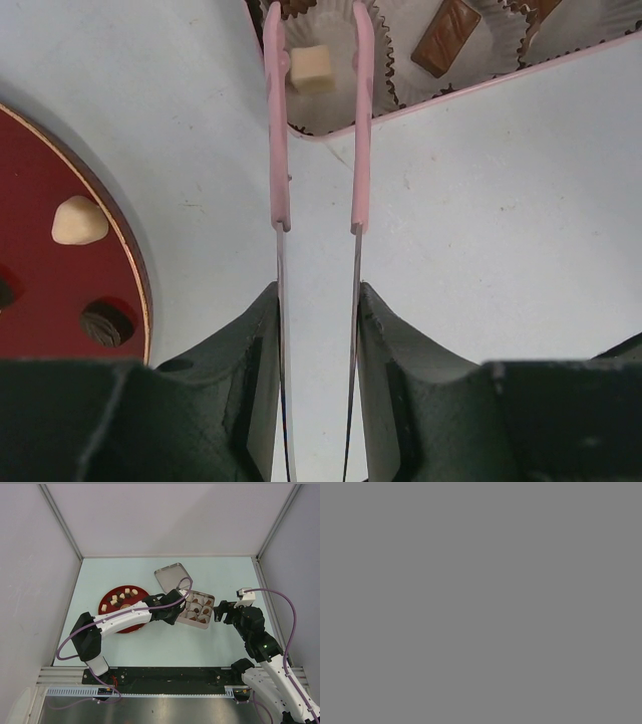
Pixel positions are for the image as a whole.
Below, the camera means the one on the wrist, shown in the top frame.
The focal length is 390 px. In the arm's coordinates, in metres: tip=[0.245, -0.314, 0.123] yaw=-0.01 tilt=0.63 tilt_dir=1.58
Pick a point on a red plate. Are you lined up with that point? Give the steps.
Red plate: pixel (40, 291)
Spot straight below the gripper: (325, 228)
Error right in the picture ≈ -0.199 m
Error up in the picture ≈ -0.043 m
Picture right, in the arm's axes = (cos(yaw), sin(yaw)) = (cos(-0.01), sin(-0.01)) = (1.000, -0.010)
Picture up, in the arm's axes = (-sin(yaw), cos(yaw)) = (0.010, 1.000)
Move = error right × picture right + error up × picture up = -0.199 × (1.000, -0.010) + (-0.043) × (0.010, 1.000) = (-0.199, -0.041) m
New position = tip + move = (0.245, -0.314) + (-0.199, -0.041) = (0.046, -0.355) m
Length of the move = √((-0.199)² + (-0.041)²) = 0.203 m
Lined up (within 0.02 m)? 0.203 ≥ 0.02, so no
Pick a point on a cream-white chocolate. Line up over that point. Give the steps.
Cream-white chocolate: pixel (309, 68)
Spot straight below the gripper: (325, 228)
Error right in the picture ≈ -0.006 m
Error up in the picture ≈ 0.090 m
Picture right, in the arm's axes = (cos(yaw), sin(yaw)) = (cos(-0.01), sin(-0.01)) = (1.000, -0.010)
Picture up, in the arm's axes = (-sin(yaw), cos(yaw)) = (0.010, 1.000)
Move = error right × picture right + error up × picture up = -0.006 × (1.000, -0.010) + 0.090 × (0.010, 1.000) = (-0.005, 0.090) m
New position = tip + move = (0.245, -0.314) + (-0.005, 0.090) = (0.240, -0.224) m
Length of the move = √((-0.005)² + 0.090²) = 0.090 m
Already lined up (within 0.02 m)? 0.090 ≥ 0.02, so no
